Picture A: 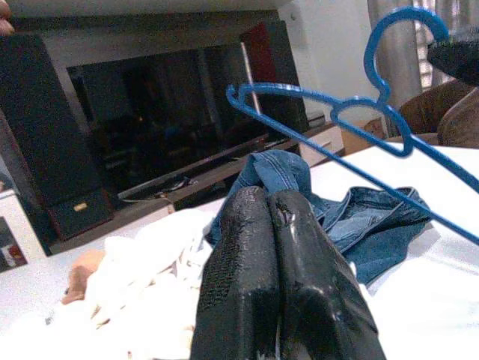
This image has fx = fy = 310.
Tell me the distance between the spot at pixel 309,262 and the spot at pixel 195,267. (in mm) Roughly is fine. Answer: About 322 mm
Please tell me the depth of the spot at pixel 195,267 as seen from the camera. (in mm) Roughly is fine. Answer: About 364 mm
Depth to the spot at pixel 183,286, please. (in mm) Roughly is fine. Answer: About 334 mm
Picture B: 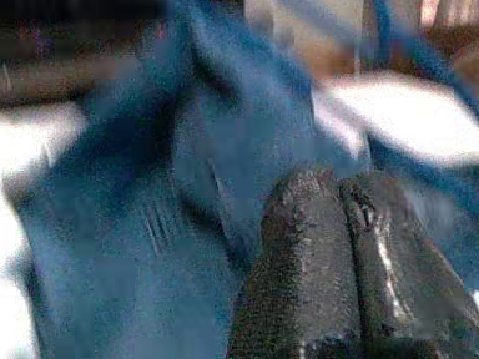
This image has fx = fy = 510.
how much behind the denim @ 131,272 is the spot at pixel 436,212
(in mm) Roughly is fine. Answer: About 47 mm
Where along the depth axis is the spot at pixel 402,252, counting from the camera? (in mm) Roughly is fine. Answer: About 65 mm
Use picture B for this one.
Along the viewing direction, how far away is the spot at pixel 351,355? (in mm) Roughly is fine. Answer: About 57 mm
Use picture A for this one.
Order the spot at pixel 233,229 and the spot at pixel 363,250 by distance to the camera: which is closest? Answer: The spot at pixel 233,229
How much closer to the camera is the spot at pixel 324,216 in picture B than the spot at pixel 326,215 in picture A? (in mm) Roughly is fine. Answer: 377 mm
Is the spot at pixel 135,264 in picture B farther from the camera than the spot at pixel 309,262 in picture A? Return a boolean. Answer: True
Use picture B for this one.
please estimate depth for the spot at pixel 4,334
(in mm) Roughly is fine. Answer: About 183 mm
